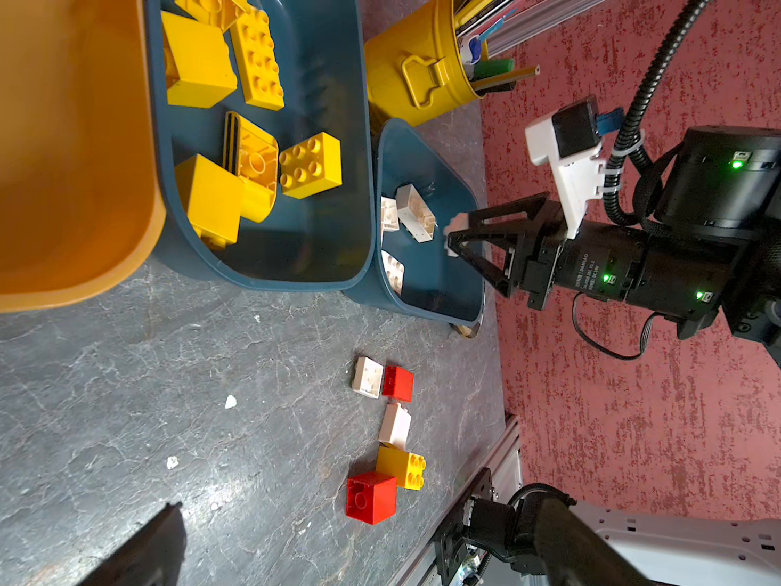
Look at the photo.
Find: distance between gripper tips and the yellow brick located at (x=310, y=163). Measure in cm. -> 23.7
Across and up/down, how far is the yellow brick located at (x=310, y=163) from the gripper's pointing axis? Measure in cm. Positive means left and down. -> (+3.5, -6.3)
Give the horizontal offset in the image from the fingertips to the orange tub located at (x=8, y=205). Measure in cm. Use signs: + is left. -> +15.9
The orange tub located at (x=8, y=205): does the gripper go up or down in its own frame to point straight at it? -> up
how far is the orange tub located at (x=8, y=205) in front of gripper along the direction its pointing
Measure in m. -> 0.108
